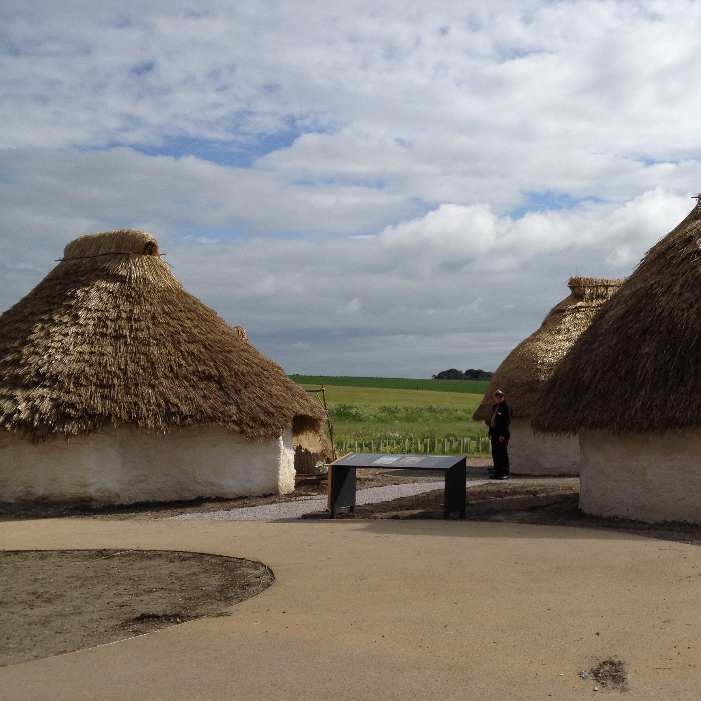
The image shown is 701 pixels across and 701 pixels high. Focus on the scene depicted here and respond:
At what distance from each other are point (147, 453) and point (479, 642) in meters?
9.47

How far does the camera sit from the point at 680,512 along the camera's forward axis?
9.73 meters

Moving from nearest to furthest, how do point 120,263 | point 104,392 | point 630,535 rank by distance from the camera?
point 630,535 < point 104,392 < point 120,263

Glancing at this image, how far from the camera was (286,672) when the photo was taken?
4633mm

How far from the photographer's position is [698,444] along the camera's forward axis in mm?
9578

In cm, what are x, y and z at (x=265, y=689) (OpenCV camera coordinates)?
(-48, 191, 439)

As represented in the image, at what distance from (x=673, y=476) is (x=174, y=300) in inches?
372

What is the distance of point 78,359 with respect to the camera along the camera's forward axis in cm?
1325

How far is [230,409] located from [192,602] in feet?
23.1

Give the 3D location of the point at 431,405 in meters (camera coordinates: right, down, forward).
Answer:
(5.18, 3.52, 49.69)

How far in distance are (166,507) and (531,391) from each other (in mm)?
9289

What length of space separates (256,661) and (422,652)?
1042 millimetres

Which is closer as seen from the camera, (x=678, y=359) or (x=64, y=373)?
(x=678, y=359)

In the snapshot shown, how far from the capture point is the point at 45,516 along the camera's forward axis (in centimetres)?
1243

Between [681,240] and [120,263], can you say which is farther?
[120,263]

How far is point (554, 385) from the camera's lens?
11.5 meters

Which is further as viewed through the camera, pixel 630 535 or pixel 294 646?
pixel 630 535

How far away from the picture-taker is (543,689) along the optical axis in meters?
4.26

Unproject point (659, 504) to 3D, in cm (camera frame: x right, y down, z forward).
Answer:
(393, 196, 989)

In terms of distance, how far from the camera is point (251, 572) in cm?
738

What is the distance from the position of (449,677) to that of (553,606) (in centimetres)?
159

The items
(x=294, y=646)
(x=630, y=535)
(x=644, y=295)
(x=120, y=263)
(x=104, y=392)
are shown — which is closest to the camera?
(x=294, y=646)

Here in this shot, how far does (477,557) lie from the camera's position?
7.57 meters
